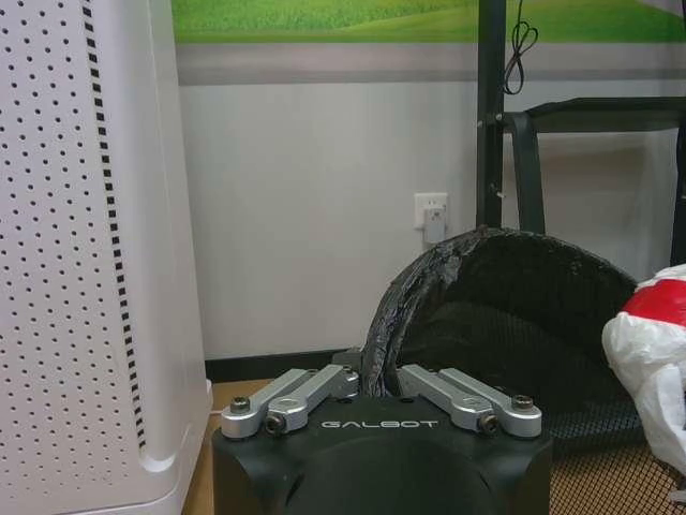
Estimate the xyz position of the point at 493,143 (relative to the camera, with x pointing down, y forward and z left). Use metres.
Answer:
(-0.249, 0.857, -0.306)

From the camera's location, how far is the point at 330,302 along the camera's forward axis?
1.017 m

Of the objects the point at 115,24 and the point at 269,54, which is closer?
the point at 115,24

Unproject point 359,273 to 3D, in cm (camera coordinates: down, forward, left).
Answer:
(1.9, 101.5, -3.9)

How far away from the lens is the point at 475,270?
0.842ft

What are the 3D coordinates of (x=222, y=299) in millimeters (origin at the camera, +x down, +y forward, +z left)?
(80, 983, 281)

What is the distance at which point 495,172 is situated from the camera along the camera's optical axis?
86.6 cm

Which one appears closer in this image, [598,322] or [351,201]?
[598,322]

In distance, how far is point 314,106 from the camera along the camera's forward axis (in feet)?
3.068

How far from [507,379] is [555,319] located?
0.172ft

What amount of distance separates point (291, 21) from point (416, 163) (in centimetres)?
41.1

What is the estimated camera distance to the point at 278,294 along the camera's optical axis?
0.998 m

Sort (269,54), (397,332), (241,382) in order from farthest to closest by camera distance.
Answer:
(241,382)
(269,54)
(397,332)

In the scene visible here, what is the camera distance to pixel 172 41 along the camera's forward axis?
2.085 ft

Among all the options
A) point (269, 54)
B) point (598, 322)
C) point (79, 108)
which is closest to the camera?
point (598, 322)

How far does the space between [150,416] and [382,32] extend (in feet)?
2.869

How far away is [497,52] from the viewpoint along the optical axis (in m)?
0.828

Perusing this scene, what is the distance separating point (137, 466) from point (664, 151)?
131.0 cm

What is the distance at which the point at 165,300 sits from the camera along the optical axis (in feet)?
1.689

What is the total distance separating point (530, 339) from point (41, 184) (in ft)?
1.516

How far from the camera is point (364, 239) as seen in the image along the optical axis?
3.288 feet

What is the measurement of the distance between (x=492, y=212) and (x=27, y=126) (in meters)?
0.781
